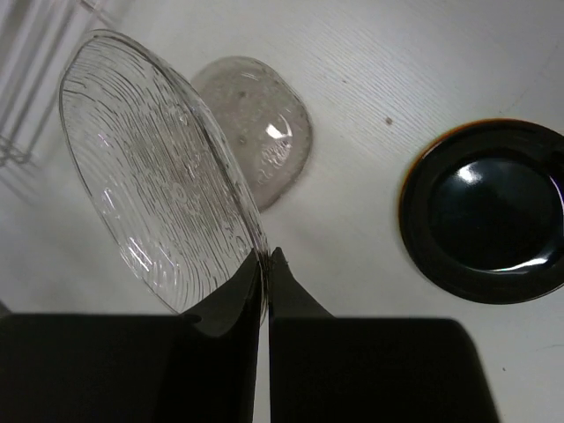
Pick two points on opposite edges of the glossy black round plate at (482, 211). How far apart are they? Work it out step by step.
True size: about 14.9 cm
Edges: (481, 122), (481, 301)
Apparent size = 301 - 122 = 179 px
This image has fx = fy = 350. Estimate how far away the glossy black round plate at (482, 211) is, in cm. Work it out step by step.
Depth = focal length * true size / apparent size = 350 * 14.9 / 179 = 29.1 cm
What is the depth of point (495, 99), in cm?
29.2
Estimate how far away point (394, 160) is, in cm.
31.9
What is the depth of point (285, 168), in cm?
34.5
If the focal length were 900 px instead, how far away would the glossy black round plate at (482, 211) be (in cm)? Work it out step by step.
Depth = focal length * true size / apparent size = 900 * 14.9 / 179 = 74.9 cm
